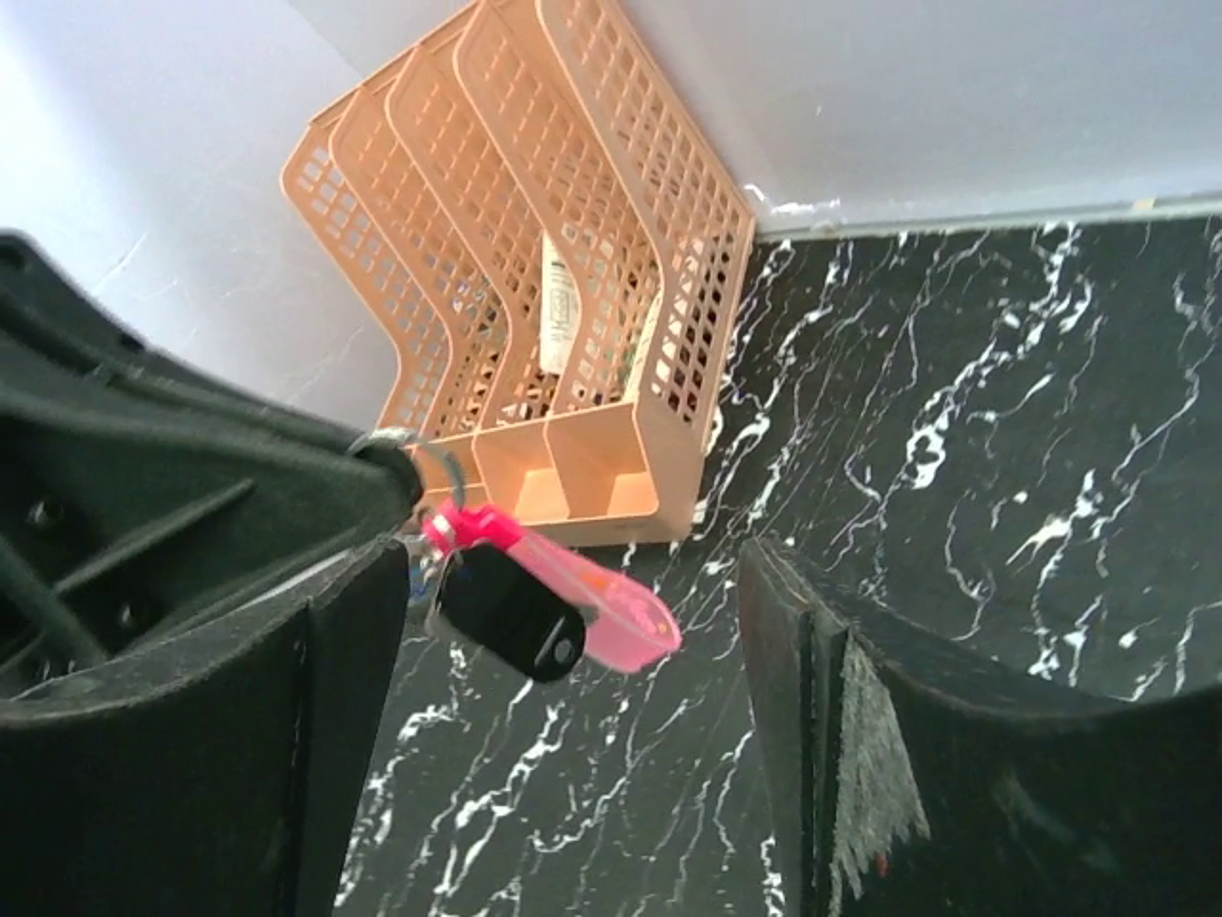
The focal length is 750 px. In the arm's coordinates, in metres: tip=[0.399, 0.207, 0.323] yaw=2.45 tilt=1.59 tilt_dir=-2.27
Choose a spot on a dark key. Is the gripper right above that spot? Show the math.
Dark key: pixel (489, 597)
Going straight down, the gripper lands at: (980, 854)
Error right in the picture ~ -0.036 m
Error up in the picture ~ 0.009 m
Picture right, in the arm's axes = (cos(yaw), sin(yaw)) = (cos(2.45), sin(2.45)) = (-0.770, 0.638)
Picture up, in the arm's axes = (-sin(yaw), cos(yaw)) = (-0.638, -0.770)
Move = error right * picture right + error up * picture up = -0.036 * (-0.770, 0.638) + 0.009 * (-0.638, -0.770) = (0.022, -0.030) m
New position = tip + move = (0.399, 0.207) + (0.022, -0.030) = (0.421, 0.177) m
Length of the move = sqrt(0.022**2 + (-0.030)**2) = 0.037 m
Lined up (within 0.02 m)? 0.037 >= 0.02, so no
